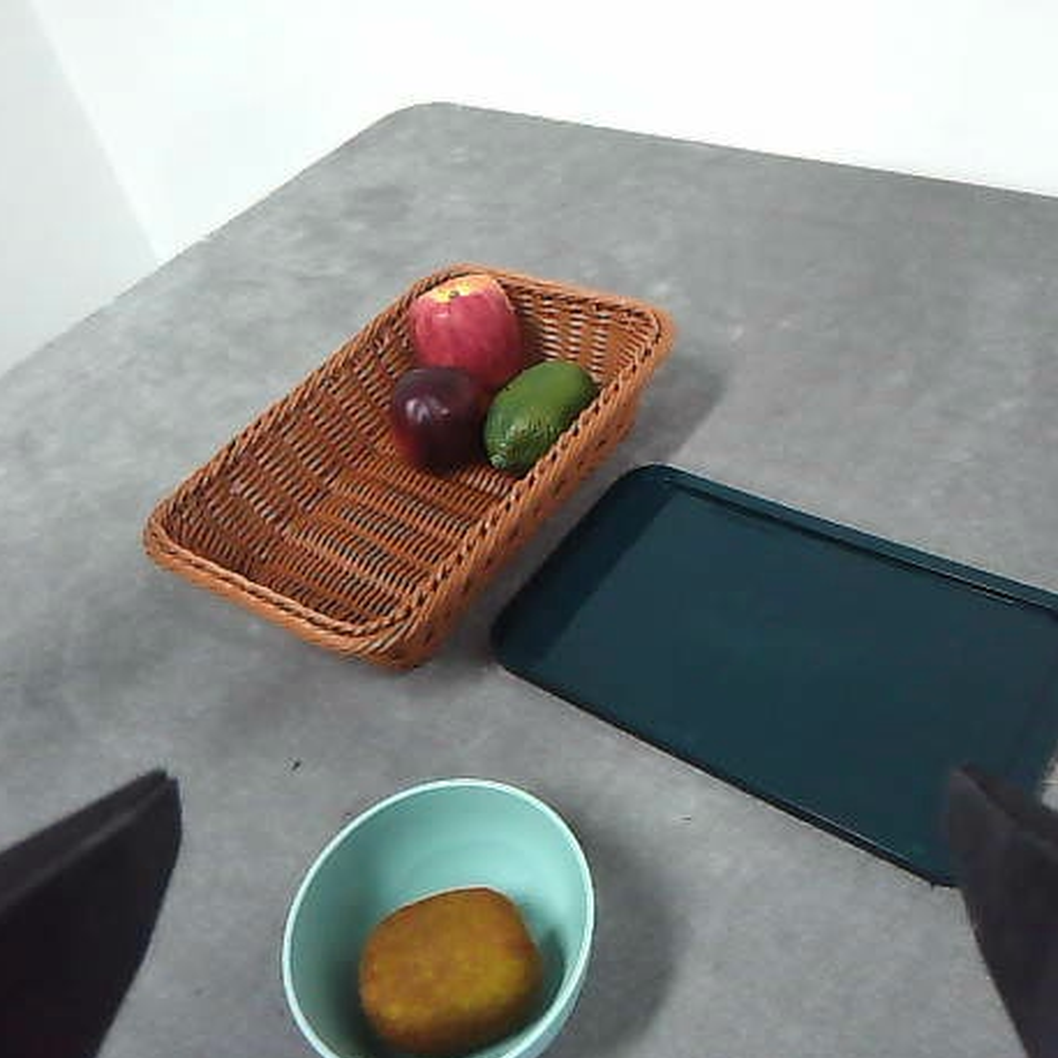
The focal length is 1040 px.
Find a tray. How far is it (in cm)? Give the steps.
Position in the image: (798, 659)
Edges: (571, 529), (1052, 766)
Size in the image = sqrt((1052 - 571)^2 + (766 - 529)^2) = 536 px
Actual size ≈ 27.1 cm
Distance from the camera = focal length * actual size / size in the image = 1040 * 27.1 / 536 = 52.6 cm
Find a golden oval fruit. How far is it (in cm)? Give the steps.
Position in the image: (446, 973)
Edges: (363, 1012), (530, 938)
Size in the image = sqrt((530 - 363)^2 + (1012 - 938)^2) = 183 px
Actual size ≈ 6.8 cm
Distance from the camera = focal length * actual size / size in the image = 1040 * 6.8 / 183 = 38.6 cm
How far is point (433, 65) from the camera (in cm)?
101.1
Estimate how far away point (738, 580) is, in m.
0.548
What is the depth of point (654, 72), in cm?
88.0
